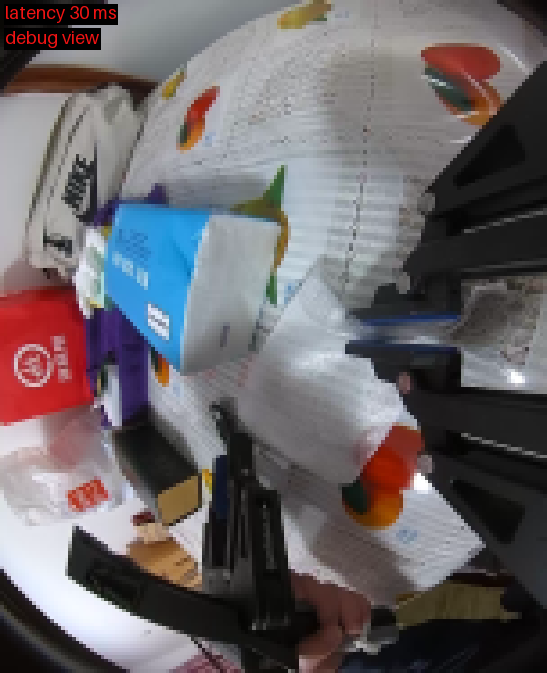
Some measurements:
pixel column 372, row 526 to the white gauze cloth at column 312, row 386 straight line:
10.9 centimetres.
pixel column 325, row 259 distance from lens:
13.1 centimetres.
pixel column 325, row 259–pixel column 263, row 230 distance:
3.8 centimetres.
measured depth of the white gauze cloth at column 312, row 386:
14.4 centimetres.
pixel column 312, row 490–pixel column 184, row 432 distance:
15.7 centimetres.
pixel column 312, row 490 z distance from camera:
15.6 centimetres.
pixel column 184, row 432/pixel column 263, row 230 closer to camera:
Pixel column 263, row 230.
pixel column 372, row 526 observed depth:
13.0 centimetres.
